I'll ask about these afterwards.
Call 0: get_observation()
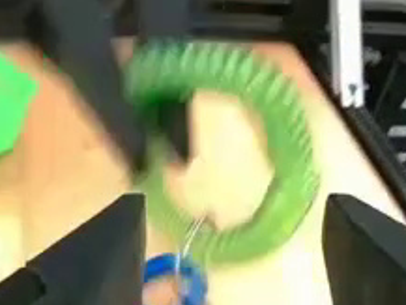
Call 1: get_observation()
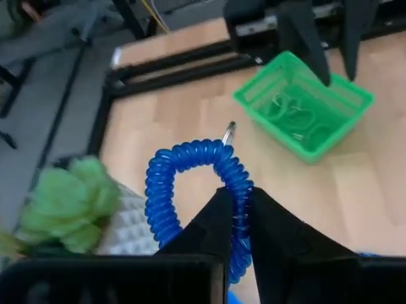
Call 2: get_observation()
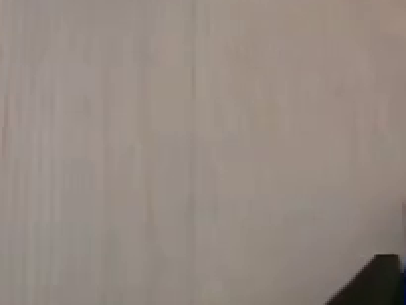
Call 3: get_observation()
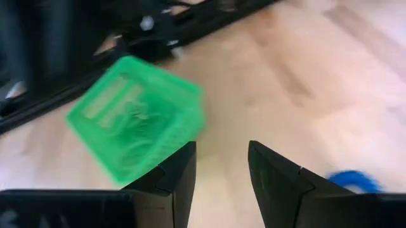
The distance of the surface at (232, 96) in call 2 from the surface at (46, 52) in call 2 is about 42 millimetres.
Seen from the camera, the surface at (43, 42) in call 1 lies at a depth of 2976 millimetres.
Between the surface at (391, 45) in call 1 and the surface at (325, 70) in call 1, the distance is 268 millimetres.
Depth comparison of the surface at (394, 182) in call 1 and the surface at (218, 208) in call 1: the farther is the surface at (394, 182) in call 1.
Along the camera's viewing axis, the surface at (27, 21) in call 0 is 155 millimetres out.
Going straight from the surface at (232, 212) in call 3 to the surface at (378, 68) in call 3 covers 198 millimetres.
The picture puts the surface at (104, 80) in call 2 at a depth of 134 millimetres.
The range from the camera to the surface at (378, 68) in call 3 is 199 millimetres.
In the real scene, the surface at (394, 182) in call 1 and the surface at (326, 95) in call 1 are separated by 146 millimetres, point to point.
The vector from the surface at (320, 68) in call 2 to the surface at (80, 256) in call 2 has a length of 56 millimetres.
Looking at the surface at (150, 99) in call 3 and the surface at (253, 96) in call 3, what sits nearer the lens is the surface at (253, 96) in call 3.
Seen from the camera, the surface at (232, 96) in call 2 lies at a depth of 122 millimetres.
